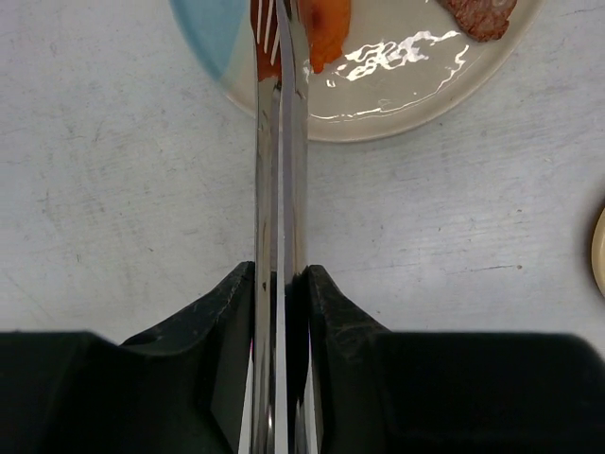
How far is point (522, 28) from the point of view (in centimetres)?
18.3

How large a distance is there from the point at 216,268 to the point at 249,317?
5.85 inches

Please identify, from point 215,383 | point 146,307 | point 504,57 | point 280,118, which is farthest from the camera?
point 146,307

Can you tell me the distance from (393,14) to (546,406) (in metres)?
0.215

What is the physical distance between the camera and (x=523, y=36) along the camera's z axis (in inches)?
7.23

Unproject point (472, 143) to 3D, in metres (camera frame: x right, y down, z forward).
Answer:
(0.102, -0.050, 0.212)

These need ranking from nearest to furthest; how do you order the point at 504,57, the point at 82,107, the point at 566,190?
the point at 504,57
the point at 566,190
the point at 82,107

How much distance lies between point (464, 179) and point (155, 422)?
211 millimetres

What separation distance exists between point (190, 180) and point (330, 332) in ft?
0.662

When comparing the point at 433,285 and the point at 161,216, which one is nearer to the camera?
the point at 433,285

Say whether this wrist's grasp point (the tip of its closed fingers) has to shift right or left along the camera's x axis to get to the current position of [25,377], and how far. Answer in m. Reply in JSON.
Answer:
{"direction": "left", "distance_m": 0.018}

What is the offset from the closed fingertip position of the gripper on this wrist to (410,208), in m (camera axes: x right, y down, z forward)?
(0.076, -0.030, 0.079)

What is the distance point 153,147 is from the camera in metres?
0.255

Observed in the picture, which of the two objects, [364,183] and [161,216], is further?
[161,216]

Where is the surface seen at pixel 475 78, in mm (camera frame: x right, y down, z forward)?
(95, -80, 194)

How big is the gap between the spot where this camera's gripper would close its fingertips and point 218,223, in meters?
0.122

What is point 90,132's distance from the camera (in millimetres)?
262

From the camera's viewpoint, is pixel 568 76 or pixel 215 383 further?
pixel 568 76

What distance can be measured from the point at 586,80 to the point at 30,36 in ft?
1.132

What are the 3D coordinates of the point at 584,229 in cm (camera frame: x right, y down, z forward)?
(16.6, -0.1, 21.1)

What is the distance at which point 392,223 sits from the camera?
0.233 m

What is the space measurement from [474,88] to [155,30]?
0.638 ft

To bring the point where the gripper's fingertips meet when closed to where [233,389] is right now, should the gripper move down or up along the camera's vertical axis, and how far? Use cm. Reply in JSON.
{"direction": "down", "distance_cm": 2.5}

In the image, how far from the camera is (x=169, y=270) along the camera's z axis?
10.94 inches

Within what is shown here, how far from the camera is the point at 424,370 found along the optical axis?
0.103ft

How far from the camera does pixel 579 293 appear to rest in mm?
220

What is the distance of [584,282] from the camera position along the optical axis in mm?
218
